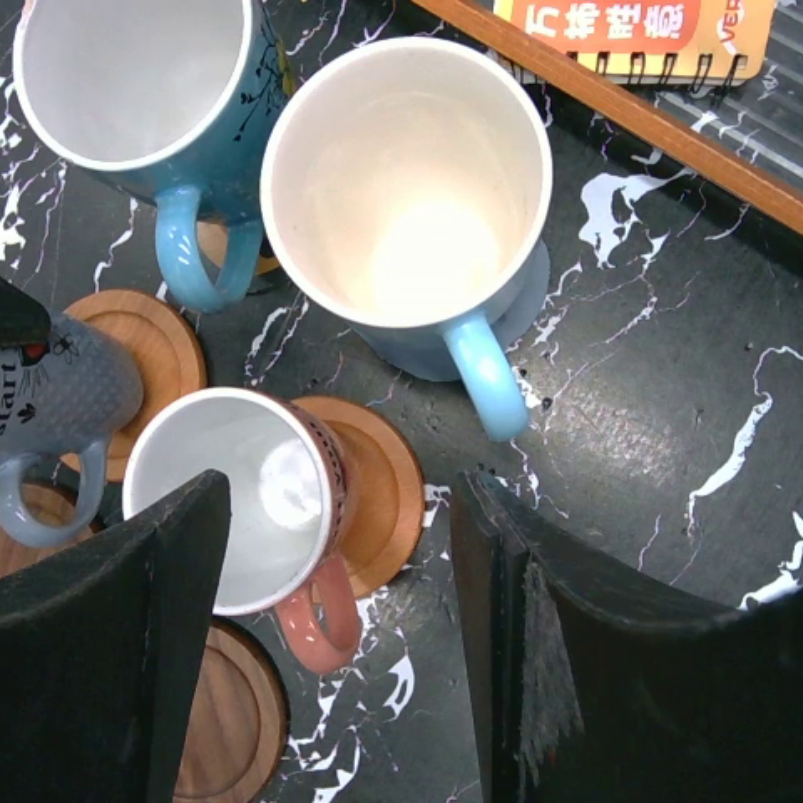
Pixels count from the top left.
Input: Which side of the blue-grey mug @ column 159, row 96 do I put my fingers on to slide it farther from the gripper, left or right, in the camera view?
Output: right
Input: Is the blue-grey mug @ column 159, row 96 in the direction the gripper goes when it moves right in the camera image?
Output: no
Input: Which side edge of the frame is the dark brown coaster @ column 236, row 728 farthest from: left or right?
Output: right
